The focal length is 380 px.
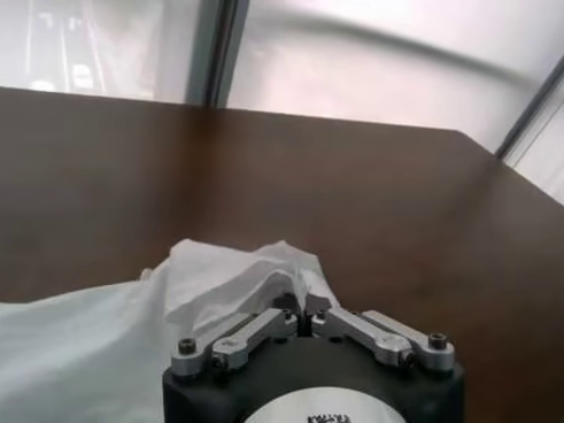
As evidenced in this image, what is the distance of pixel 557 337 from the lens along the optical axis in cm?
45.7

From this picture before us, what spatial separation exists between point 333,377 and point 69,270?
27.3 cm

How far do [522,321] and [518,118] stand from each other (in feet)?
3.477

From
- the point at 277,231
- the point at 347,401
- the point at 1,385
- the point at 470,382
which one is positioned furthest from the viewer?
the point at 277,231

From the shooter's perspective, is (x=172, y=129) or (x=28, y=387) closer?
(x=28, y=387)

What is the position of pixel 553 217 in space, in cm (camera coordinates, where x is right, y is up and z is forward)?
(53.3, -1.2, 72.9)

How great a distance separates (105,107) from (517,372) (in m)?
0.606

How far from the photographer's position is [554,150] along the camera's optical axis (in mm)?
1420

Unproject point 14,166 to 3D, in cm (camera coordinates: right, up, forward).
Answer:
(-28.2, 4.8, 39.8)

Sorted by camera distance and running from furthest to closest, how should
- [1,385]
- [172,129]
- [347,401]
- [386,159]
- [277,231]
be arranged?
1. [386,159]
2. [172,129]
3. [277,231]
4. [1,385]
5. [347,401]

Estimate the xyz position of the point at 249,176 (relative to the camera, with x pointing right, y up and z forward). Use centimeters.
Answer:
(-4.4, 4.7, 51.5)

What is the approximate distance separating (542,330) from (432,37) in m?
0.784

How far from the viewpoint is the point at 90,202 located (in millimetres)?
391

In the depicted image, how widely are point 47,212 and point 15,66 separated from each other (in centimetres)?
42.9

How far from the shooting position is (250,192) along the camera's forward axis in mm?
489

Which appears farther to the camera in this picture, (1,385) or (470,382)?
(470,382)

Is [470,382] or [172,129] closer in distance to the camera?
[470,382]

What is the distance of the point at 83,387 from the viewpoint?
10.45 inches

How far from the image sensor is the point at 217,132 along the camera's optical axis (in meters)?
0.575

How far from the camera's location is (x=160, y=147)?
19.66 inches

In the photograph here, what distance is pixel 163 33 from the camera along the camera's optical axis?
71.1 cm

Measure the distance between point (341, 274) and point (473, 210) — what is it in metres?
0.347

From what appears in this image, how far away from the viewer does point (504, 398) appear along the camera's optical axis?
1.189 ft
